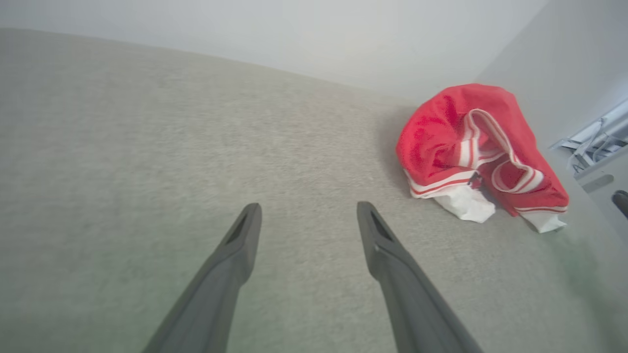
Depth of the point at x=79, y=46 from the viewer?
The point at x=79, y=46 sits 226 millimetres from the camera.

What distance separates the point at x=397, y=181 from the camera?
Seen from the camera, the point at x=397, y=181 lies at a depth of 250 millimetres.

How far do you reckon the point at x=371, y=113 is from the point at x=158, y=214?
Between the point at x=371, y=113 and the point at x=158, y=214, the distance is 270 millimetres.

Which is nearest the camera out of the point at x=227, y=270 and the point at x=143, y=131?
Looking at the point at x=227, y=270 and the point at x=143, y=131, the camera sits closer to the point at x=227, y=270.

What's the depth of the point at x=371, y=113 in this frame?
The point at x=371, y=113 sits 320 millimetres from the camera.

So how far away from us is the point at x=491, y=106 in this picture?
The distance from the camera to the point at x=491, y=106 is 259 millimetres.

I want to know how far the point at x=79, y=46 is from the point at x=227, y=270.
Taking depth into account, the point at x=79, y=46 and the point at x=227, y=270 are 311 millimetres apart.

